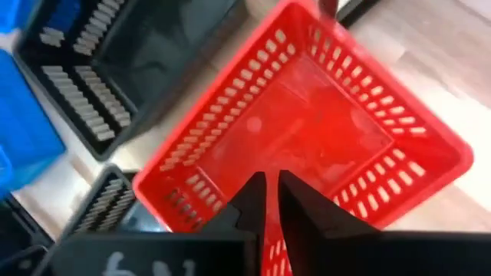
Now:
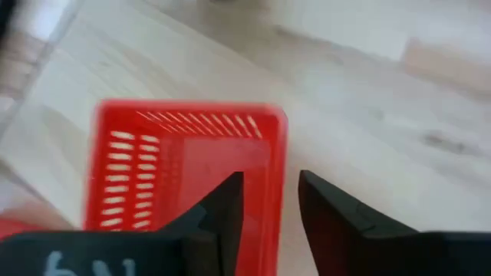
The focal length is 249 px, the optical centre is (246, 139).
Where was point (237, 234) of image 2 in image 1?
on the gripper
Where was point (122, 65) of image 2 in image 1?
out of view
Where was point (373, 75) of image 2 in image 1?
out of view
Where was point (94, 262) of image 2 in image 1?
on the gripper
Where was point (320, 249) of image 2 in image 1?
on the gripper
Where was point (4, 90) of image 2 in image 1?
out of view
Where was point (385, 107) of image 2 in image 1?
out of view
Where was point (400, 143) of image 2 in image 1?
out of view
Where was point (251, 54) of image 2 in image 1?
out of view
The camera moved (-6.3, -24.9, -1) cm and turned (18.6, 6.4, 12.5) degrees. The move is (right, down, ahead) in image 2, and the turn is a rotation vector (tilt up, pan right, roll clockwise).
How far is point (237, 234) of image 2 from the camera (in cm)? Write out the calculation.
In image 1: it moves with the camera, so can't triangulate
Depth by eye ≈ 8.5 cm
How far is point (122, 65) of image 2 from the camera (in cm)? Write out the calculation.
In image 1: out of view, so can't triangulate
Depth by eye ≈ 28.2 cm
